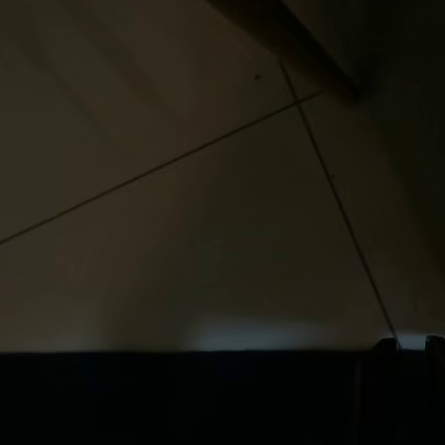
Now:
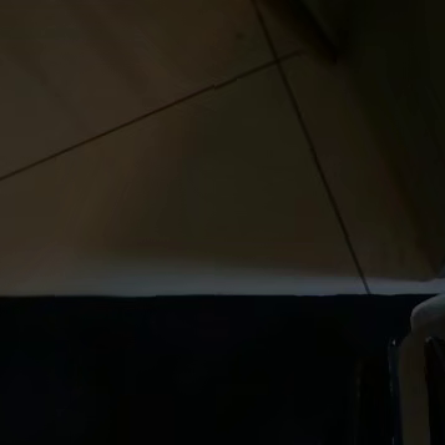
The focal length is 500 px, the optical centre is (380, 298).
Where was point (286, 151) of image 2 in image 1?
[311, 200]
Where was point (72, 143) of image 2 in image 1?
[93, 195]
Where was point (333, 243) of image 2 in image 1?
[363, 296]
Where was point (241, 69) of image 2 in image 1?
[260, 113]
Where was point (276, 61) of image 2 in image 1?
[296, 103]
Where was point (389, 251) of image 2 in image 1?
[420, 303]
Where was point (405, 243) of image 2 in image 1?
[436, 295]
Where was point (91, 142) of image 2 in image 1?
[112, 193]
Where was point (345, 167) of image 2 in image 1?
[373, 216]
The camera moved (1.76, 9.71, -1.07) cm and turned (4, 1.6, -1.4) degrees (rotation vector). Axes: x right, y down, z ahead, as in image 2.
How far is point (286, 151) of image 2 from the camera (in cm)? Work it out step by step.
Same point in image 1: (311, 200)
Lens distortion: small
Without the rotation = (311, 200) rotated by (-4, -1.6, 1.4) degrees = (300, 234)
Shift in y = 234 − 151 = 83 px
Pixels from centre = 234 − 298 = -64 px
Depth = (focal length × move down − pixels from centre × move ahead) / shift = (500 × 9.71 − (-64) × (-1.07)) / 83 = (4855 − 68.48) / 83 = 4786.52 / 83 = 57.7 cm
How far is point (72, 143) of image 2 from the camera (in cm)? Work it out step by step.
Same point in image 1: (93, 195)
Lens distortion: too large to triangulate
Depth by eye ≈ 59.9 cm
